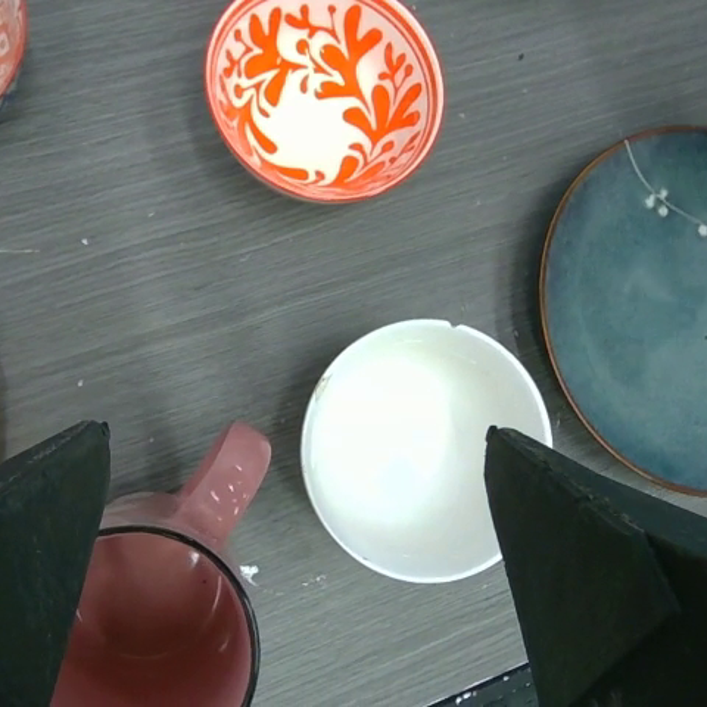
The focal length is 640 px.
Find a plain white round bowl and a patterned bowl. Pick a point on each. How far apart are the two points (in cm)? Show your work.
Plain white round bowl: pixel (424, 382), depth ≈ 31.1 cm
Patterned bowl: pixel (326, 87), depth ≈ 33.9 cm
Offset across the image ≈ 16.3 cm
Depth offset = 33.9 − 31.1 = 2.8 cm
Total distance = √(offset across the image² + depth offset²) = √(16.3² + 2.8²) = 16.5 cm
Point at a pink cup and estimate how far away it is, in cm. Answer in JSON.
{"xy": [165, 629], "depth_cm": 30.4}
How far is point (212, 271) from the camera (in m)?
0.336
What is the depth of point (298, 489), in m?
0.332
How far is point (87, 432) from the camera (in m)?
0.136
